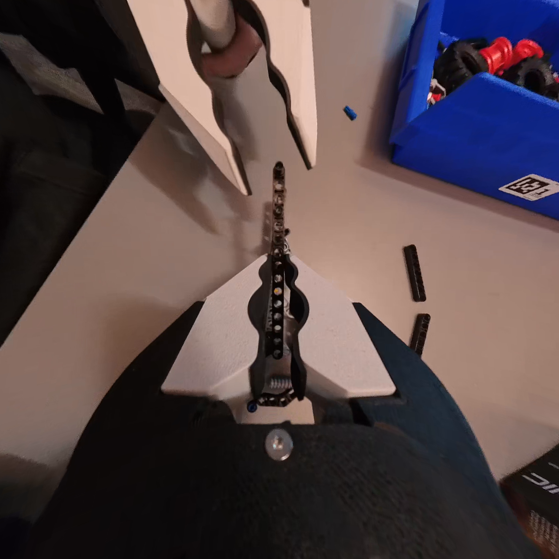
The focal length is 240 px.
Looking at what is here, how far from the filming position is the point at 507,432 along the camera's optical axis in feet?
0.736

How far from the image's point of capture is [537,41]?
0.266 meters

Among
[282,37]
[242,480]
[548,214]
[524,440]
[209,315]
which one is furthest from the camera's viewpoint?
[548,214]

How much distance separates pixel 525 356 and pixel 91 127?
0.555 m

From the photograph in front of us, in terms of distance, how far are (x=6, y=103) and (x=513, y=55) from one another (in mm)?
505

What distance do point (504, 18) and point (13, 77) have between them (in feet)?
1.666

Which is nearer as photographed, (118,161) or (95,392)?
(95,392)

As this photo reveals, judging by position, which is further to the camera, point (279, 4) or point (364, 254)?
point (364, 254)

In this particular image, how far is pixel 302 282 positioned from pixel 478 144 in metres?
0.209

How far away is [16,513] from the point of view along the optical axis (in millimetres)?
167

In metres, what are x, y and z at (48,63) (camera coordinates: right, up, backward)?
(-0.934, 0.874, -0.950)

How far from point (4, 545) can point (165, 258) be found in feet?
0.731

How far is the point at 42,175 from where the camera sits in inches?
7.99

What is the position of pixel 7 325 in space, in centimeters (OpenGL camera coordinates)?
(-22.5, -3.8, -19.6)

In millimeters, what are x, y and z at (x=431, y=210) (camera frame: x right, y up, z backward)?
(156, 72, -248)

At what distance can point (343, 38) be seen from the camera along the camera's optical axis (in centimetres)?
26.3

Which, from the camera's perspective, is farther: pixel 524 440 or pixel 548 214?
pixel 548 214

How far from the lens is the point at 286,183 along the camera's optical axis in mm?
229

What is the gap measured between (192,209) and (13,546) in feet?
0.891

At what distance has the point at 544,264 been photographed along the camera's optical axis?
256mm

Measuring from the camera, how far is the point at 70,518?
4.3 cm

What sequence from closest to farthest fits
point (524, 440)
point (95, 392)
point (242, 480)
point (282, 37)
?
point (242, 480), point (282, 37), point (95, 392), point (524, 440)

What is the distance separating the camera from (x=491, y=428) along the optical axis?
223 mm
